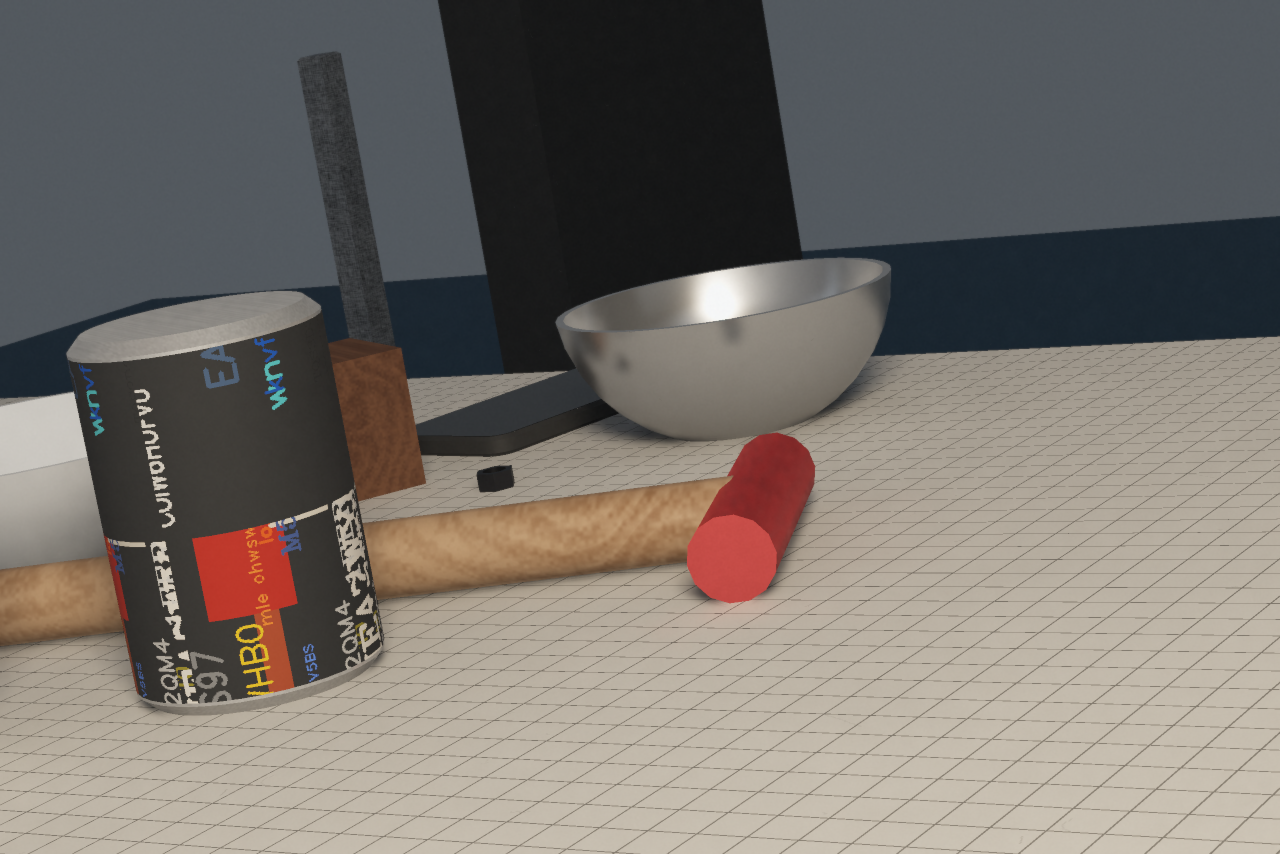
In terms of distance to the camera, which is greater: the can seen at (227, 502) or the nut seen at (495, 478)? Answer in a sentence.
The nut is deeper.
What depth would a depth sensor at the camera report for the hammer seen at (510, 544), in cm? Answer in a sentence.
That's 90.3 cm.
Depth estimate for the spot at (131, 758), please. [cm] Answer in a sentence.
The spot at (131, 758) sits about 79.6 cm away.
